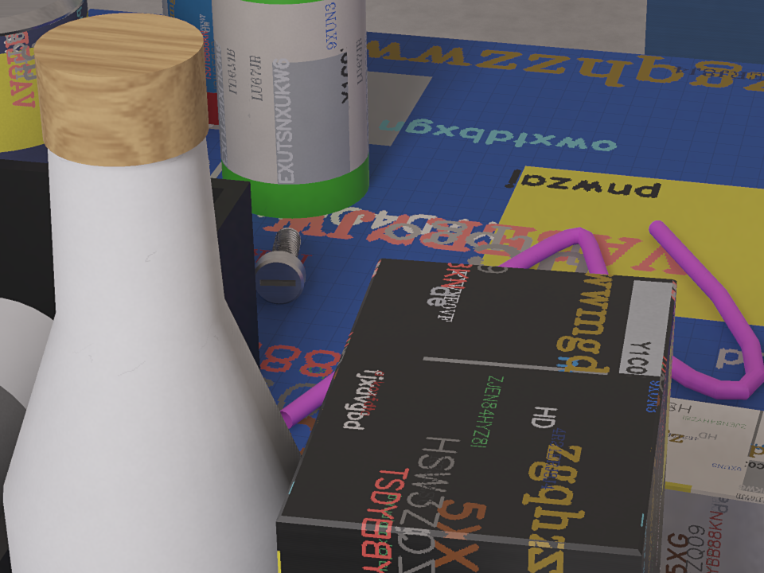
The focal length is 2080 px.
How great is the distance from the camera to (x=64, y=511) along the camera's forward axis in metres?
0.391

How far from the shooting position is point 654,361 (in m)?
0.405

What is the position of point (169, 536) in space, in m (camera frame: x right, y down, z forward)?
(-0.040, 0.047, 0.388)

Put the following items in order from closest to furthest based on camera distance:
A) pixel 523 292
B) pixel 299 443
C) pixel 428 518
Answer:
pixel 428 518 < pixel 523 292 < pixel 299 443

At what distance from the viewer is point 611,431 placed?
384 millimetres

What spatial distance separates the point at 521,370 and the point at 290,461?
49mm

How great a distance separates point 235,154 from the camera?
0.817 meters

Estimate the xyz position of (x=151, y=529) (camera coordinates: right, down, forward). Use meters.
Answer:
(-0.043, 0.045, 0.388)

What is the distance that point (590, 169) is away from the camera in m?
0.854

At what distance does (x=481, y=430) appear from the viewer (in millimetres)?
385

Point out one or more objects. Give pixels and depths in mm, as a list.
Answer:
- bolt (281, 270): 751 mm

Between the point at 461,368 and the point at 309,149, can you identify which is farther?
the point at 309,149

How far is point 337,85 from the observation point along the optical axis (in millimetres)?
799

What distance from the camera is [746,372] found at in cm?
70.2

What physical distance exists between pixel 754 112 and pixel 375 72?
0.172 m

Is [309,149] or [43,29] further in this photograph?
[309,149]

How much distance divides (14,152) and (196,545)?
0.368 meters

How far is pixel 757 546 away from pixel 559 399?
0.704 feet
